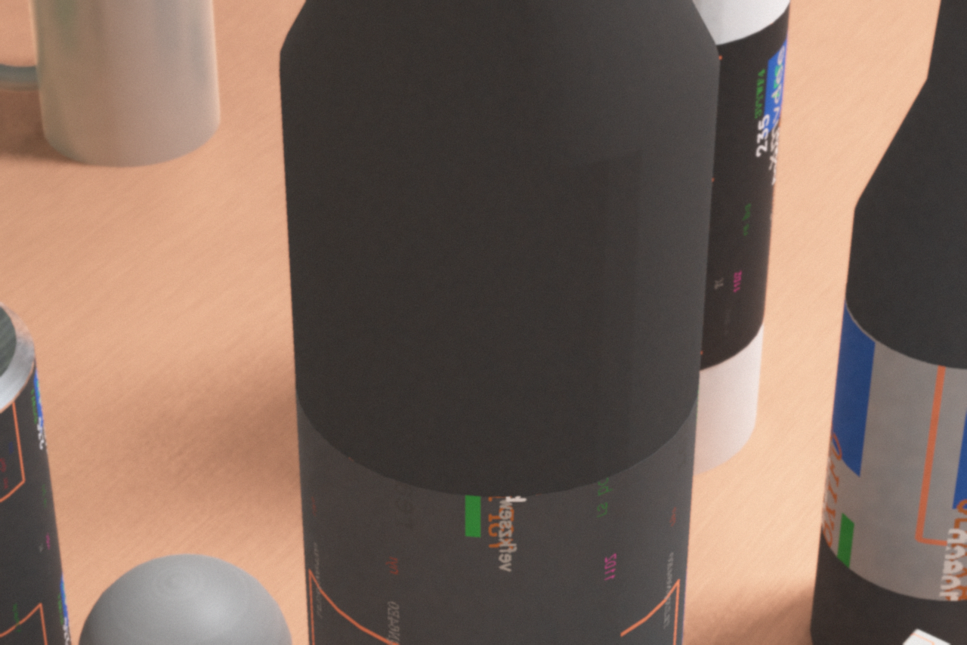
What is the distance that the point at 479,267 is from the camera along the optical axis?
0.467 m

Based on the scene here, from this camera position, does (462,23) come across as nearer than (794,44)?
Yes

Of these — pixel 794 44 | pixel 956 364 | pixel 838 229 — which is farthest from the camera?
pixel 794 44

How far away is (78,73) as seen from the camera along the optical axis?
0.879 metres

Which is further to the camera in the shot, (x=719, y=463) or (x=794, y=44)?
(x=794, y=44)

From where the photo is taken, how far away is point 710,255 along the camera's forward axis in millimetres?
706

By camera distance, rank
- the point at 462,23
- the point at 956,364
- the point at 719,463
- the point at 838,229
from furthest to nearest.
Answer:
1. the point at 838,229
2. the point at 719,463
3. the point at 956,364
4. the point at 462,23

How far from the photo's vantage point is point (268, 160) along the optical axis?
0.903 m

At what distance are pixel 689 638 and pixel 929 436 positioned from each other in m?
0.111

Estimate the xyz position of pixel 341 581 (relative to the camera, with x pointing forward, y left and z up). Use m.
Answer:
(0.533, 0.031, -0.056)

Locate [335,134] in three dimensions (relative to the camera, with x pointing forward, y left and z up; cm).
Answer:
(46.5, 2.8, 3.6)

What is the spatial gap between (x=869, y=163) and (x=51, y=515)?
1.238 ft

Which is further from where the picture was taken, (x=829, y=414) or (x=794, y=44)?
(x=794, y=44)

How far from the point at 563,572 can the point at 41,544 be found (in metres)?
0.183

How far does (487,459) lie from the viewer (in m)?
0.494

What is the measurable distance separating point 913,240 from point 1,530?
9.39 inches

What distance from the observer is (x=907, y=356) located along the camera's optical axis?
1.993 feet

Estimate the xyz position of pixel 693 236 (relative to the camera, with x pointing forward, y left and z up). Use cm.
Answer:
(49.1, -4.2, 1.7)

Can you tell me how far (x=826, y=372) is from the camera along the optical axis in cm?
79.6

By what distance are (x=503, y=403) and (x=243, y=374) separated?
12.57 inches

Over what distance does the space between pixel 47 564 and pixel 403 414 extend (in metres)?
0.188

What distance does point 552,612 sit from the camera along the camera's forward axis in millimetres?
519

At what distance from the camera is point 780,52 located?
2.259ft
